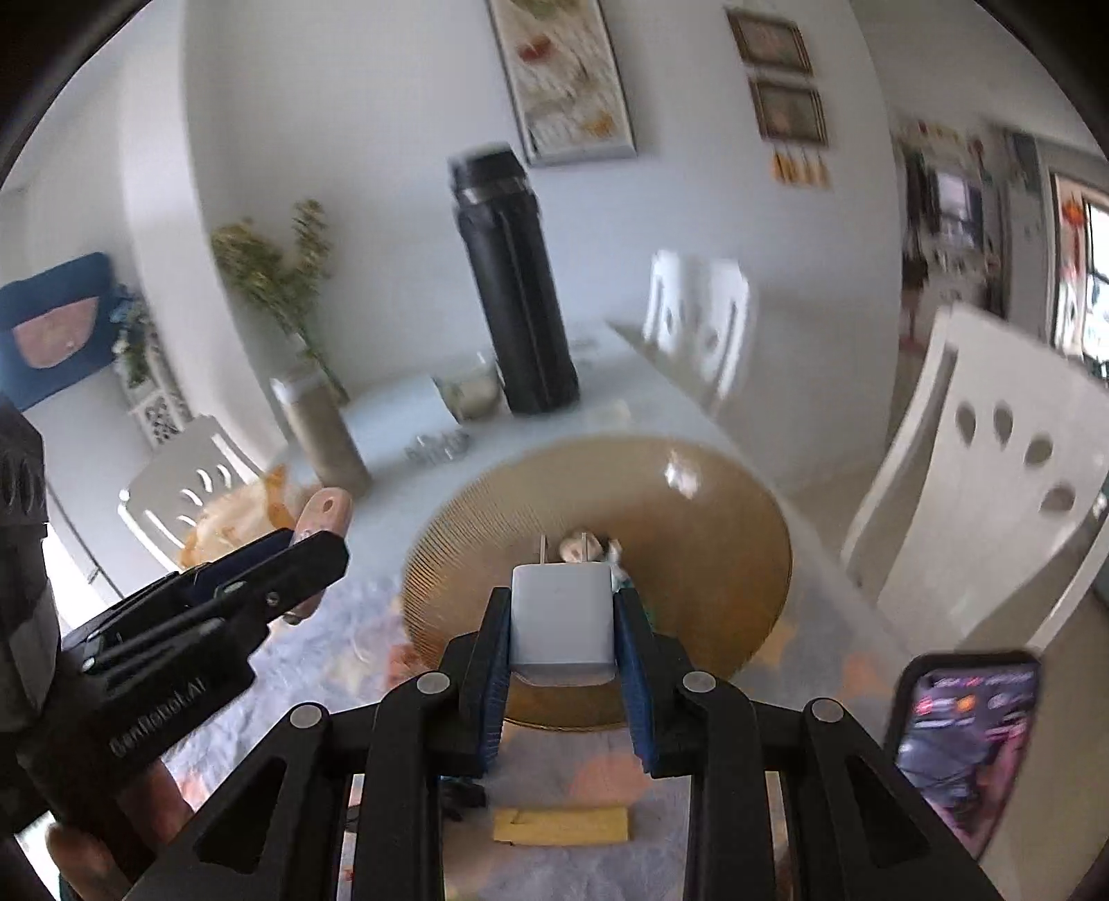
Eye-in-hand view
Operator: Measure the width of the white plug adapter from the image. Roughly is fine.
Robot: 26 millimeters
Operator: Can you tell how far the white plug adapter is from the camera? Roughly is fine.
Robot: 107 millimeters
